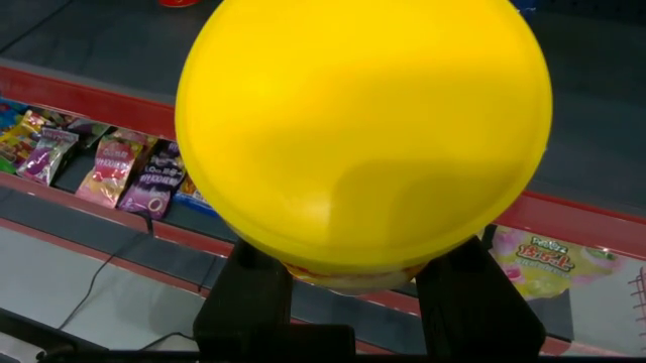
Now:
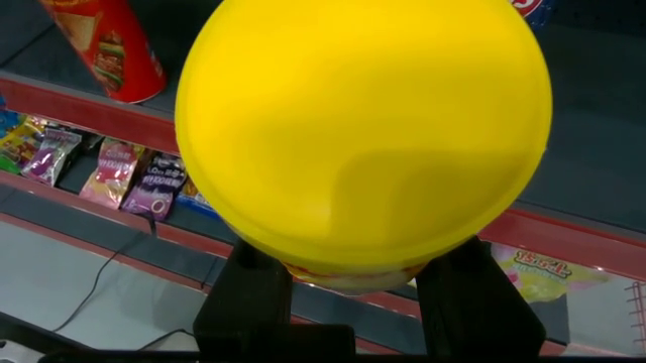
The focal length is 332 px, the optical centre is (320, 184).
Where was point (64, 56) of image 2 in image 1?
[63, 45]
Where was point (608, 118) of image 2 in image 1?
[609, 102]
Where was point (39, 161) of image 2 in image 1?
[35, 161]
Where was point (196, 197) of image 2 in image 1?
[194, 195]
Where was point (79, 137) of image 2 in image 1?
[76, 136]
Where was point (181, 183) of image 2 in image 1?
[178, 181]
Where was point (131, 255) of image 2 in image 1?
[127, 258]
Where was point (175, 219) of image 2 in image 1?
[172, 217]
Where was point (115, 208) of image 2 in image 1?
[112, 207]
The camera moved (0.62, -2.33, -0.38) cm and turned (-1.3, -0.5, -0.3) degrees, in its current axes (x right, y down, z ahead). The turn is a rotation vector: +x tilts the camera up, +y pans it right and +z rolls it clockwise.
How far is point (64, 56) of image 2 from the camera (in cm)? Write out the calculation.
Same point in image 1: (63, 45)
Lens distortion: small
Without the rotation = (63, 45) rotated by (1.3, 0.5, 0.3) degrees = (66, 36)
Parallax in y = 36 - 56 = -20 px
Pixels from centre = 36 - 184 = -148 px
Depth = (focal length * move down - pixels from centre * move ahead) / parallax = (332 * (-2.33) - (-148) * (-0.38)) / (-20) = (-773.56 - 56.24) / (-20) = -829.8 / (-20) = 41.5 cm
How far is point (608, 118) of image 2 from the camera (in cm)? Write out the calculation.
Same point in image 1: (609, 102)
Lens distortion: small
Without the rotation = (609, 102) rotated by (1.3, 0.5, 0.3) degrees = (616, 95)
Parallax in y = 95 - 118 = -23 px
Pixels from centre = 95 - 184 = -89 px
Depth = (focal length * move down - pixels from centre * move ahead) / parallax = (332 * (-2.33) - (-89) * (-0.38)) / (-23) = (-773.56 - 33.82) / (-23) = -807.38 / (-23) = 35.1 cm
